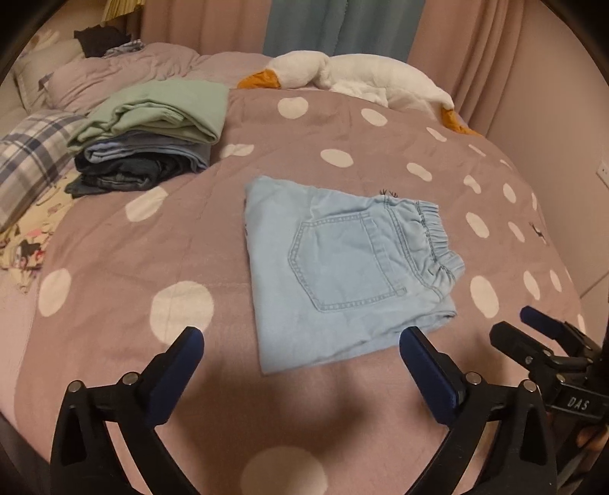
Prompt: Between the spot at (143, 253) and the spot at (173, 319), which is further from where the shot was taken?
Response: the spot at (143, 253)

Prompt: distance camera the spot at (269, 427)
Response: about 153 mm

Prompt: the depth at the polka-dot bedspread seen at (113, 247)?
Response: about 227 mm

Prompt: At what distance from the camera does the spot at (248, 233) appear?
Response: about 225 mm

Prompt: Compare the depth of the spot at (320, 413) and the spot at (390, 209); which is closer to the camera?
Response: the spot at (320, 413)

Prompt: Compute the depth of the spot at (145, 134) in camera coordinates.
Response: about 253 mm

